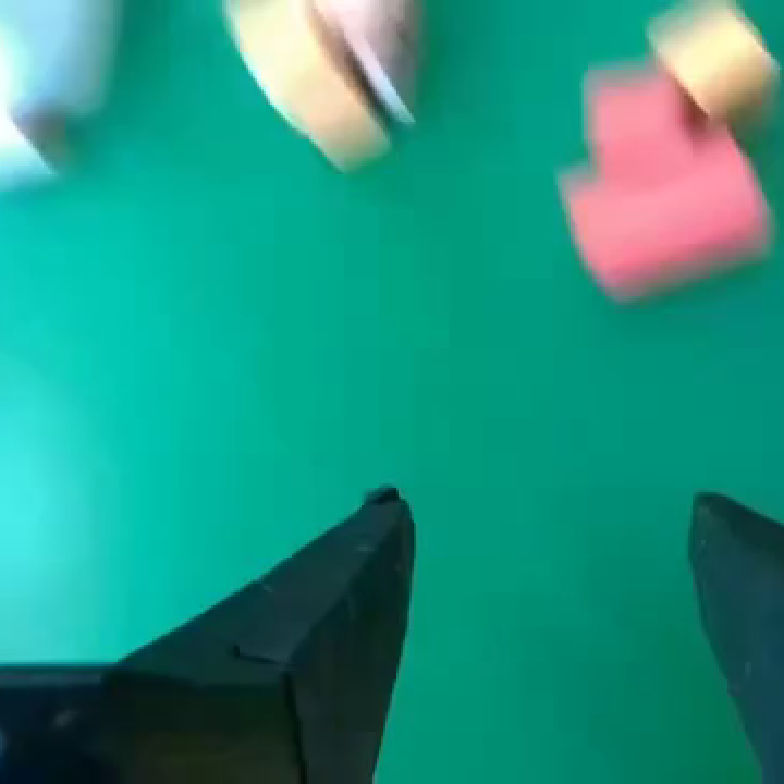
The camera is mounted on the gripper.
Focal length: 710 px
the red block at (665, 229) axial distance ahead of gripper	172 mm
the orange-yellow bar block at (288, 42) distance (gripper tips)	303 mm
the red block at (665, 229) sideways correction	55 mm to the right
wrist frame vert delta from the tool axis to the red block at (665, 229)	25 mm up
